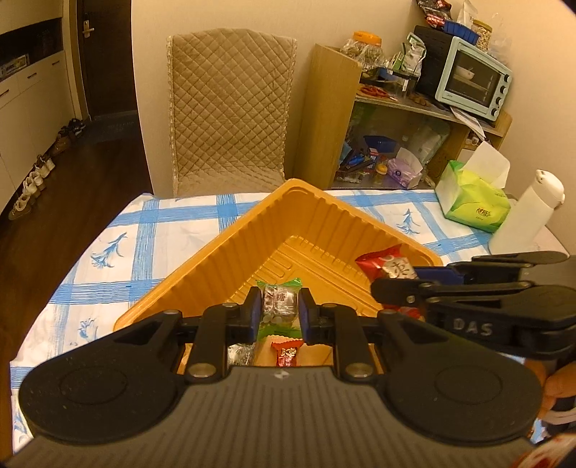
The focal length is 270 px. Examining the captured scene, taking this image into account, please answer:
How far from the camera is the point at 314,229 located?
0.338 meters

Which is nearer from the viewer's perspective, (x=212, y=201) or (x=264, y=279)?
(x=264, y=279)

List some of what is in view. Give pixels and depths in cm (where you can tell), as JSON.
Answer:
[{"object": "white bottle", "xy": [526, 216]}, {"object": "green tissue box", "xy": [472, 202], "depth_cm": 38.8}, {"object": "orange plastic tray", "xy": [230, 245], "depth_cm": 26.2}, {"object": "blue toaster oven", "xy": [472, 79], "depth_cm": 79.7}, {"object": "quilted chair", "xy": [230, 112], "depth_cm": 85.9}, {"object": "green-and-silver candy", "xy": [279, 302], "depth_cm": 14.4}]

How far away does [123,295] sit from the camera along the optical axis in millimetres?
260

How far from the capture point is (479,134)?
0.788m

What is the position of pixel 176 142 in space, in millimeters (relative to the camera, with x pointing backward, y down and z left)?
(-865, -303, 370)

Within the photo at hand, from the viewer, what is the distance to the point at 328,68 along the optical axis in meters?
0.822

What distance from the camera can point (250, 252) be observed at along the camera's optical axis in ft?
0.956

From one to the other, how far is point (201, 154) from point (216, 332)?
0.945 meters

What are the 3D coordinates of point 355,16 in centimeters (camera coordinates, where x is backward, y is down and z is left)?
(-81.5, -86.8, -30.5)

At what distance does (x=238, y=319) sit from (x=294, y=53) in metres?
0.915

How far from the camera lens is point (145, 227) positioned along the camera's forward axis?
33.4cm

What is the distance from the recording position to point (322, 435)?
0.130 feet

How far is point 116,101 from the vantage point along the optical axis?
214.6 centimetres

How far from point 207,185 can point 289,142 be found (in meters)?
0.478

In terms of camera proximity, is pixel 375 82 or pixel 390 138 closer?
pixel 375 82

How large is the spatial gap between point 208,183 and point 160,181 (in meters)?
0.439

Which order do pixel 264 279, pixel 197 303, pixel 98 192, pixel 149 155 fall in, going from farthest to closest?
pixel 98 192 > pixel 149 155 > pixel 264 279 > pixel 197 303
